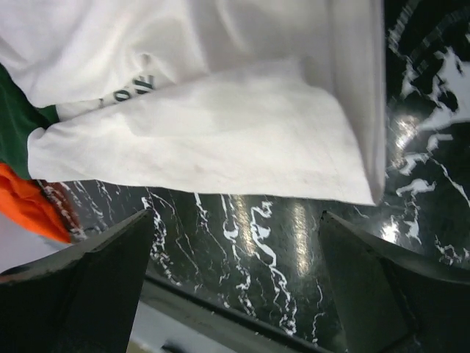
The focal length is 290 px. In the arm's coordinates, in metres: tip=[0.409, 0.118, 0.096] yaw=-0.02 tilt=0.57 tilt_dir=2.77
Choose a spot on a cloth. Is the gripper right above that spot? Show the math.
Cloth: pixel (236, 120)
Where the gripper would land: (290, 149)
Offset right in the picture ≈ -0.032 m
Offset up in the picture ≈ 0.021 m
Picture right, in the arm's axes = (cos(yaw), sin(yaw)) = (cos(-0.02), sin(-0.02)) = (1.000, -0.020)
Picture up, in the arm's axes = (-sin(yaw), cos(yaw)) = (0.020, 1.000)
Move = offset right × picture right + offset up × picture up = -0.032 × (1.000, -0.020) + 0.021 × (0.020, 1.000) = (-0.032, 0.022) m
Goal = tip + move = (0.409, 0.118) + (-0.032, 0.022) = (0.377, 0.140) m
Length of the move = √((-0.032)² + 0.022²) = 0.039 m
Lined up (within 0.02 m)? 0.039 ≥ 0.02, so no
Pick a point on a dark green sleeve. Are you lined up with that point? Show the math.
Dark green sleeve: pixel (20, 118)
Where the gripper would land: (290, 149)
Offset right in the picture ≈ -0.339 m
Offset up in the picture ≈ -0.050 m (as if seen from straight overhead; perspective puts the point's pixel above the landing spot)
Picture right, in the arm's axes = (cos(yaw), sin(yaw)) = (cos(-0.02), sin(-0.02)) = (1.000, -0.020)
Picture up, in the arm's axes = (-sin(yaw), cos(yaw)) = (0.020, 1.000)
Move = offset right × picture right + offset up × picture up = -0.339 × (1.000, -0.020) + (-0.050) × (0.020, 1.000) = (-0.340, -0.043) m
Goal = tip + move = (0.409, 0.118) + (-0.340, -0.043) = (0.069, 0.075) m
Length of the move = √((-0.340)² + (-0.043)²) = 0.343 m
Lined up (within 0.02 m)? 0.343 ≥ 0.02, so no
